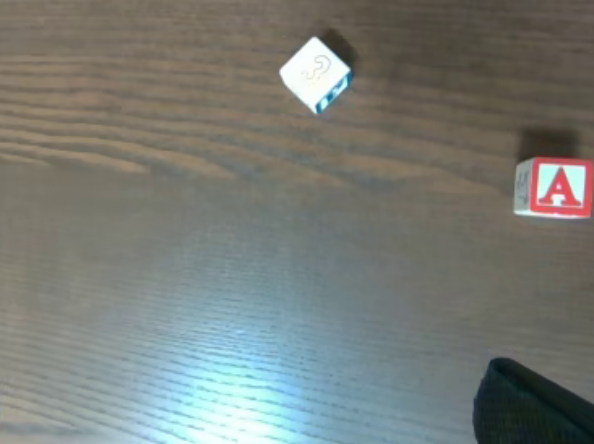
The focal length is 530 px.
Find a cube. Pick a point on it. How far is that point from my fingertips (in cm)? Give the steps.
Where the fingertips would meet: pixel (224, 385), depth ≈ 9.5 cm
Cube: pixel (314, 73), depth ≈ 30.9 cm
Forward = object depth - fingertip depth = 30.9 - 9.5 = 21.4 cm
Right of the fingertips ≈ 5.1 cm
Down from the fingertips ≈ -10.7 cm
Straight-line distance = √(forward² + right² + down²) = √(21.4² + 5.1² + (-10.7)²) = 24.5 cm
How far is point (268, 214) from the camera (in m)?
0.34
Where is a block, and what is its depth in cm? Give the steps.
Position in the image: (552, 180)
Edge pixels: (552, 216), (555, 159)
Size in the image = √((555 - 552)² + (216 - 159)²) = 57 px
Physical size ≈ 3.0 cm
Distance from the camera = focal length × physical size / size in the image = 530 × 3.0 / 57 = 27.9 cm
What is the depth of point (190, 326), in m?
0.35
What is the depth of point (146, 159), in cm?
36.3
